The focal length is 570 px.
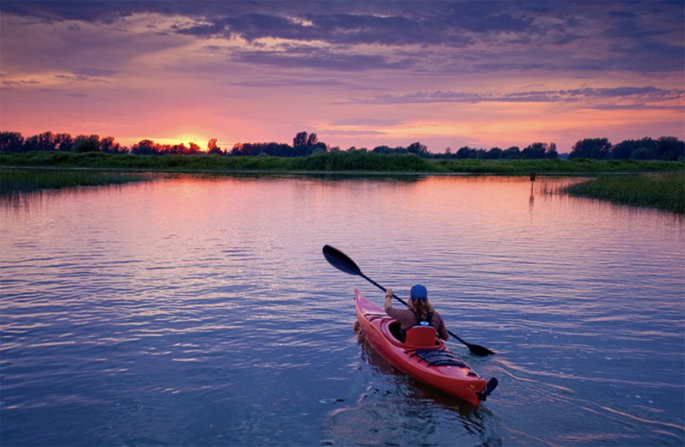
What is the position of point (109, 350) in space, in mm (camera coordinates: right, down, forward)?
(-3844, 2095, 9500)

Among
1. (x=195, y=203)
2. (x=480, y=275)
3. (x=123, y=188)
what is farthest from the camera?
(x=123, y=188)

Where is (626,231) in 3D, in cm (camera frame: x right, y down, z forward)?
(1152, 32, 2330)

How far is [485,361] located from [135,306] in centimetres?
710

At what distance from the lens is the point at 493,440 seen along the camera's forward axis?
22.6 feet

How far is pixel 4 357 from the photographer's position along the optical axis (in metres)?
9.12

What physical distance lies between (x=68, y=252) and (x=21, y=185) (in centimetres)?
2327

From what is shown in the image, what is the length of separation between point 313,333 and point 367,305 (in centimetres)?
118

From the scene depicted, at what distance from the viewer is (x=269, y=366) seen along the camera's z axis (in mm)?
9008

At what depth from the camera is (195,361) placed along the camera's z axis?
9.10m

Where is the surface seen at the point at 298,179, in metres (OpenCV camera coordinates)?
(-5.00, -5.00, 65.62)

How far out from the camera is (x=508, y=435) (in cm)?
698

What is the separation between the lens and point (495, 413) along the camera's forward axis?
7520 mm

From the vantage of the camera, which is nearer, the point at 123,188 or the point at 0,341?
the point at 0,341

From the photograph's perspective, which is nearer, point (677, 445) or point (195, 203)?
point (677, 445)

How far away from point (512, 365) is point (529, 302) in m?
3.87

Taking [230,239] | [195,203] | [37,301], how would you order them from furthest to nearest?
[195,203] → [230,239] → [37,301]

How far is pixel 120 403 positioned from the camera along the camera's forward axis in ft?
25.2

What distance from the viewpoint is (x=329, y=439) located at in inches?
268

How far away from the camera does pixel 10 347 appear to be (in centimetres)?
952

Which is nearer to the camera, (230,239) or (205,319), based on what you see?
(205,319)

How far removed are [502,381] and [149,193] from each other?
3597cm

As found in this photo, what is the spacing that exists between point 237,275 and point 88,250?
234 inches
